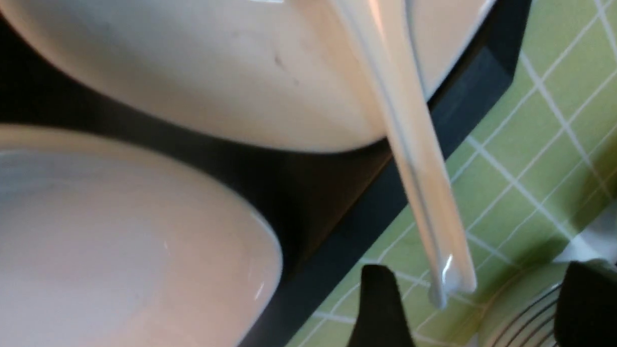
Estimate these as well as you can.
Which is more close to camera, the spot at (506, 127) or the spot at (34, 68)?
the spot at (34, 68)

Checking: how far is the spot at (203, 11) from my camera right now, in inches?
4.7 inches

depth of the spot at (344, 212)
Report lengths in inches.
6.6 inches

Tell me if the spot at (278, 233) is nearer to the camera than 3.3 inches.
no

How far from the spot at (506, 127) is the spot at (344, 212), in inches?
4.5 inches

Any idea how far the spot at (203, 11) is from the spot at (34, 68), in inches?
1.8 inches

